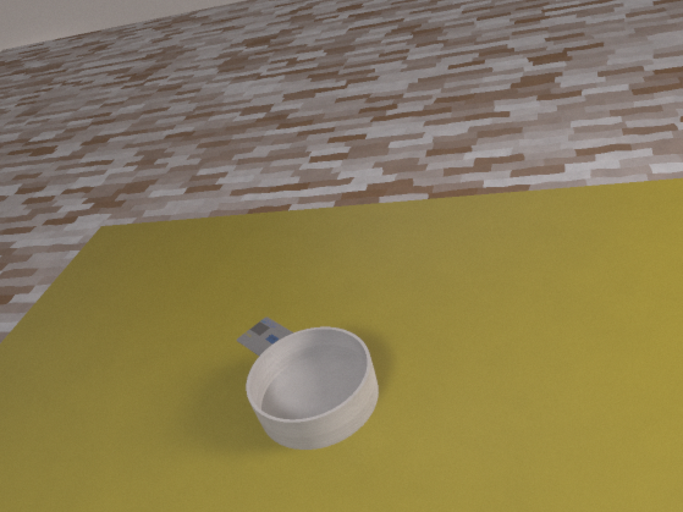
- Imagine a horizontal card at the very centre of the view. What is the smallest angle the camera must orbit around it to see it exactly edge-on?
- 34°
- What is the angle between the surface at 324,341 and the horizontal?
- 89°
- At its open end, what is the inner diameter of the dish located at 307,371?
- 135 mm
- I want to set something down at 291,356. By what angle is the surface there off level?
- 88°
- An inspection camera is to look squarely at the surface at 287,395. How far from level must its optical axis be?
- 90°
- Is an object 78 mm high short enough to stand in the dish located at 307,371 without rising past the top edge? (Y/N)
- N
